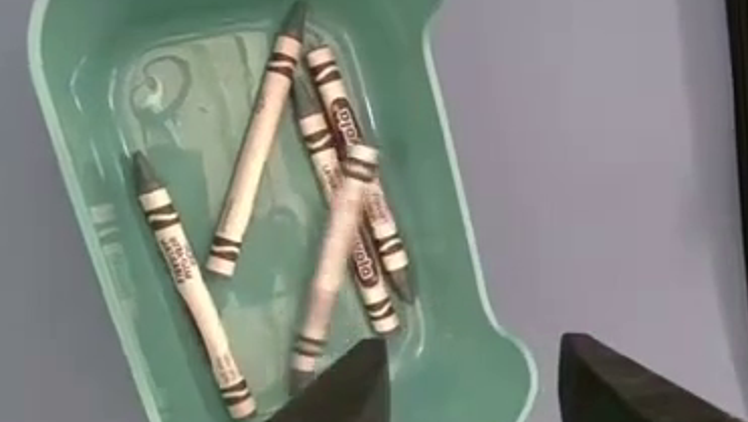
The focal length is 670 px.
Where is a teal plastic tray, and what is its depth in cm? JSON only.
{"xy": [162, 3], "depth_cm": 18.4}
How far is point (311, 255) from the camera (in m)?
0.226
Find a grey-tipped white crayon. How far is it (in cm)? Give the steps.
Location: (154, 196)
Edges: (136, 153), (247, 417)
Apparent size = √((247 - 136)² + (417 - 153)²) = 286 px
True size ≈ 9.0 cm
Depth = focal length · true size / apparent size = 670 · 9.0 / 286 = 21.1 cm
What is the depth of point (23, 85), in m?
0.191
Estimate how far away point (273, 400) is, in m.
0.225
